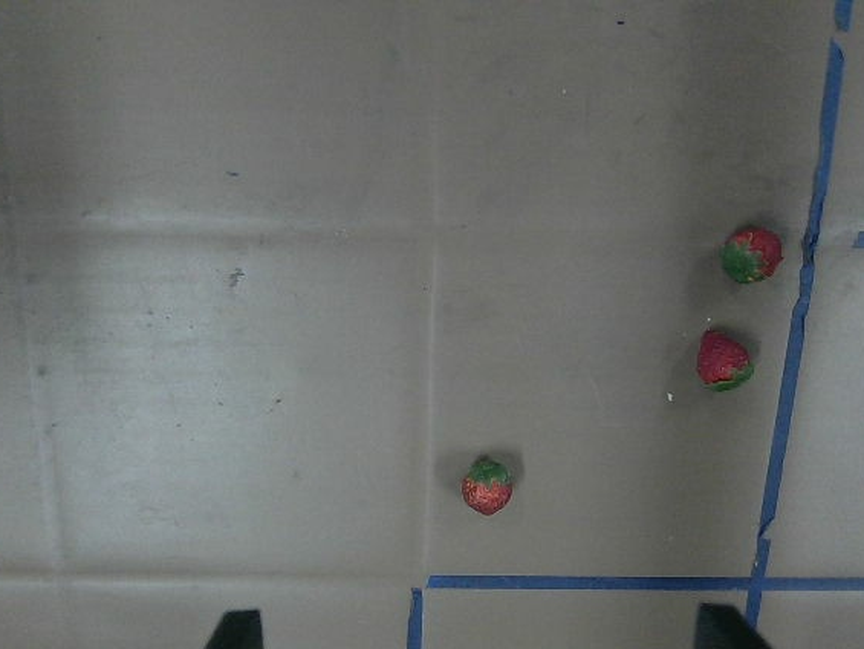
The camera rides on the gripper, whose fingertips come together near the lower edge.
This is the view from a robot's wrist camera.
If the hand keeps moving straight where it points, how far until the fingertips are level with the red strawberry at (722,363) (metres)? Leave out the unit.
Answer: 0.272
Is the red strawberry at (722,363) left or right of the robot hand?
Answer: right
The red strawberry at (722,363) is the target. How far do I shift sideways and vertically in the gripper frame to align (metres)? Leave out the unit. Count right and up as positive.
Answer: [0.168, 0.036]
